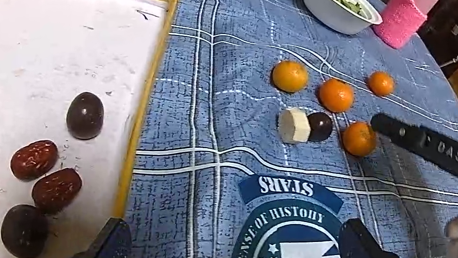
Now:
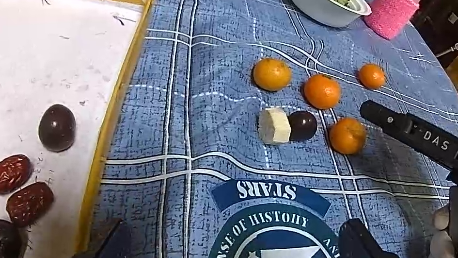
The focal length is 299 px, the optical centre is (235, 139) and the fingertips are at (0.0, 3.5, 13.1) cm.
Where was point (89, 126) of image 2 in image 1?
[116, 115]
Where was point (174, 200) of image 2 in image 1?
[204, 191]
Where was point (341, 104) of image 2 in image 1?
[353, 109]
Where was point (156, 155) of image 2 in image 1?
[183, 147]
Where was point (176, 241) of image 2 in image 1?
[206, 230]
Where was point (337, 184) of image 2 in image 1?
[349, 184]
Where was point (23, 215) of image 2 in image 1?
[51, 201]
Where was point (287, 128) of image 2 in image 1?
[307, 128]
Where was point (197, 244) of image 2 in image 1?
[224, 234]
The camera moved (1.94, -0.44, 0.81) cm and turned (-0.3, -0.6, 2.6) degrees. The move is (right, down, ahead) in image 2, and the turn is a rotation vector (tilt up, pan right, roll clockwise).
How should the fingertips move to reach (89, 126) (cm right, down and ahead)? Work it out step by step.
Same point in image 1: (116, 115)
Lens distortion: too large to triangulate
Estimated depth ≈ 19.0 cm
Right of the camera ≈ -10.1 cm
Down from the camera ≈ -0.9 cm
Offset = (right, down, depth) − fingertips = (-10.1, -0.9, 19.0) − (0.0, 3.5, 13.1) = (-10.1, -4.4, 5.9) cm
Would closing now pinch that exact spot? no
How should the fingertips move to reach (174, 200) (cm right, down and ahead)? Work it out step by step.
Same point in image 1: (204, 191)
Lens distortion: small
With the camera's turn undone = (204, 191) rotated by (0.3, 0.6, -2.6) degrees = (210, 191)
Shift in x = 210 − 174 = 36 px
Pixels from centre = 210 − 235 = -25 px
Depth = (focal length × move right − pixels from centre × move ahead) / shift = (299 × 1.94 − (-25) × 0.81) / 36 = (580.06 − (-20.25)) / 36 = 600.31 / 36 = 16.7 cm
Right of the camera = (x − centre x) × depth / focal length = (174 − 235) × 16.7 / 299 = -3.4 cm
Down from the camera = (y − centre y) × depth / focal length = (200 − 139) × 16.7 / 299 = 3.4 cm
Offset = (right, down, depth) − fingertips = (-3.4, 3.4, 16.7) − (0.0, 3.5, 13.1) = (-3.4, -0.1, 3.6) cm
Would closing now pinch that exact spot? no
